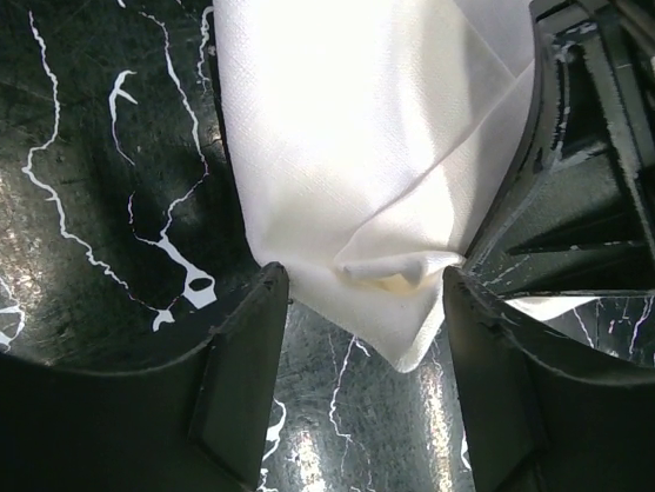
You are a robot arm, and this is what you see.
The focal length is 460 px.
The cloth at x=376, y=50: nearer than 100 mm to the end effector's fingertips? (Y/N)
Y
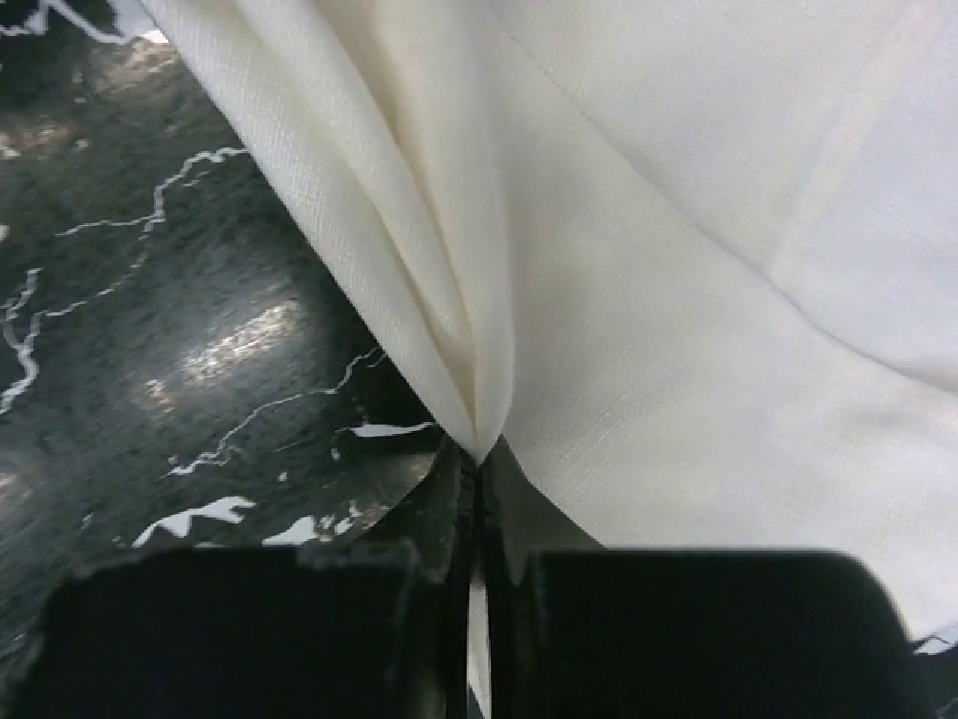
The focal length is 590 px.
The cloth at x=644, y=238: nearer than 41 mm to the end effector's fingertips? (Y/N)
N
